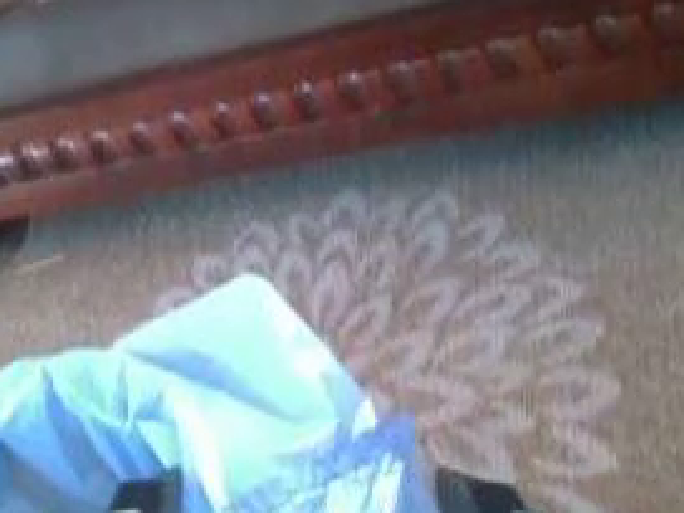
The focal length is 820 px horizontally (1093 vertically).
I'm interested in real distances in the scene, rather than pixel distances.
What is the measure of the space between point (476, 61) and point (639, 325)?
0.623 feet

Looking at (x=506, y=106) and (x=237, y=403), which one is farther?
(x=506, y=106)

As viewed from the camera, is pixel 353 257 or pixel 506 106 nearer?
pixel 506 106

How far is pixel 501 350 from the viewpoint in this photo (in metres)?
0.63

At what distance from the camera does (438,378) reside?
63.0cm

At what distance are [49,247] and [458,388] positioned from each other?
0.51 m

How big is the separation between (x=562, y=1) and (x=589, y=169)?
150 millimetres

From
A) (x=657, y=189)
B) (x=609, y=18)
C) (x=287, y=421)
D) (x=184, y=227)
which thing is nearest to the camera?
(x=287, y=421)

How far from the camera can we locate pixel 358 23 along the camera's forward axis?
0.67 metres

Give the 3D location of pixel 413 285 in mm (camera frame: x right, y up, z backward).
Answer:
(59, -18, -704)

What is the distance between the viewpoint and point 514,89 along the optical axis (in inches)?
25.79

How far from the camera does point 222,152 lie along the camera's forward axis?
2.364ft

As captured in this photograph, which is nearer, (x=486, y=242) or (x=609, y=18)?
(x=609, y=18)

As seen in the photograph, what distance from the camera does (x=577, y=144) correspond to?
2.508 ft

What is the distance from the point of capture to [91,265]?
0.85 m

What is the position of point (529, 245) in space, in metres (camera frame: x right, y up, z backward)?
(0.154, 0.007, -0.701)

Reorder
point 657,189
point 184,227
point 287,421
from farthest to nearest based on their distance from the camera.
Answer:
1. point 184,227
2. point 657,189
3. point 287,421

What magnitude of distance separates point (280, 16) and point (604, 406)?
1.095 ft

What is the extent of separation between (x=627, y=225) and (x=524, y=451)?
0.638 feet

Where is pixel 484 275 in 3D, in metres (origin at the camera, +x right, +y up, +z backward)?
(0.115, -0.011, -0.691)

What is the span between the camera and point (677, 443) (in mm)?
542

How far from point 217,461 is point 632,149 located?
0.59 metres

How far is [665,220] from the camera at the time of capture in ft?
2.21
